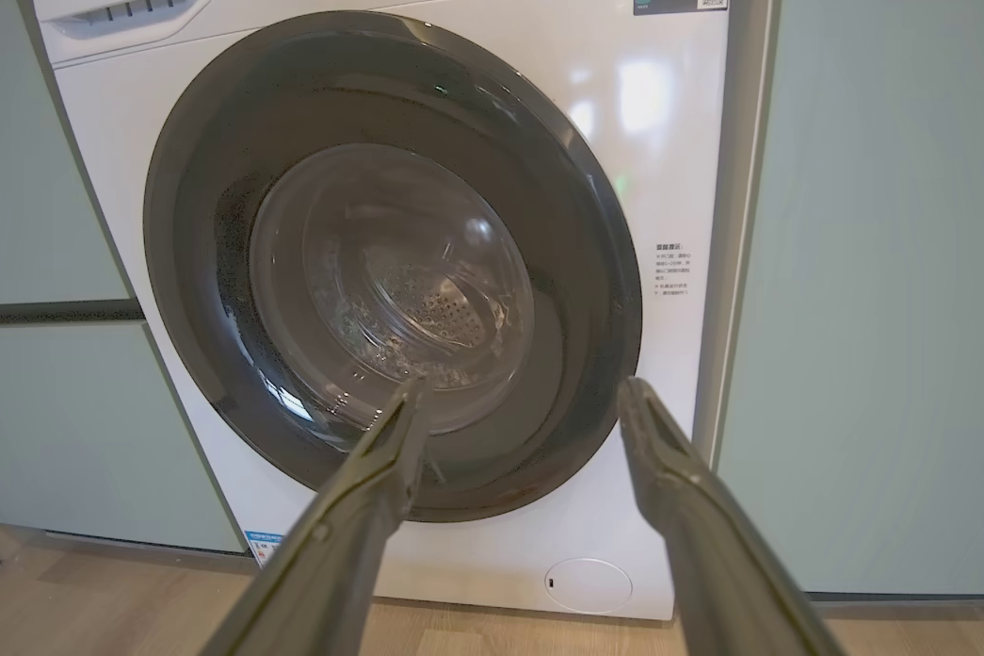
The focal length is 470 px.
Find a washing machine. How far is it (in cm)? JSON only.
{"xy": [398, 155], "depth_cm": 41.6}
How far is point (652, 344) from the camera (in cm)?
44.8
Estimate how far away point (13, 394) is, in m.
0.614
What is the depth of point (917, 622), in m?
0.599
